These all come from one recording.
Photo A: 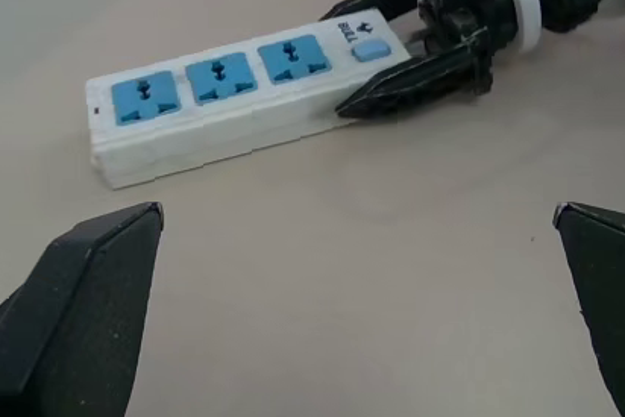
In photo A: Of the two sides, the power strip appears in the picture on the left.
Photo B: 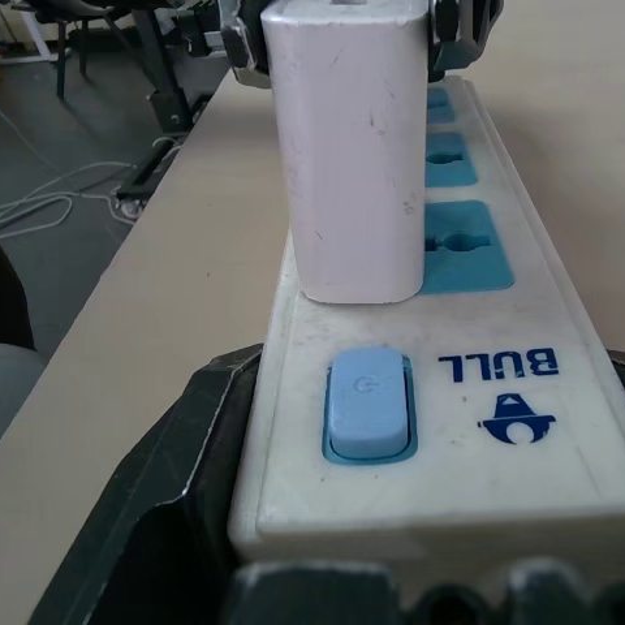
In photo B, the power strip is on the right.
